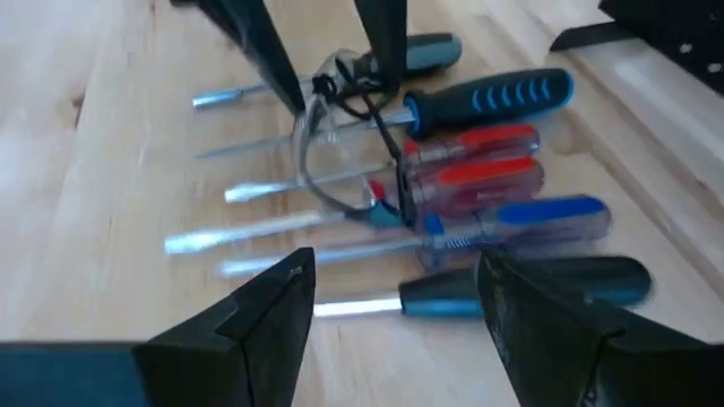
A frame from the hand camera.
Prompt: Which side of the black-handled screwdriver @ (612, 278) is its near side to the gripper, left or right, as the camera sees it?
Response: left

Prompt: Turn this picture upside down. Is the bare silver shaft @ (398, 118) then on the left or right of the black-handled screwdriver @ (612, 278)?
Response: right

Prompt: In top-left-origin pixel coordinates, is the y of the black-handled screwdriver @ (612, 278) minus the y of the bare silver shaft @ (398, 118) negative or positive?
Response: positive

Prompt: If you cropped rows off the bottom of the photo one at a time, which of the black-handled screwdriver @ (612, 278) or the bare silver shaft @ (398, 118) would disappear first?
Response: the black-handled screwdriver

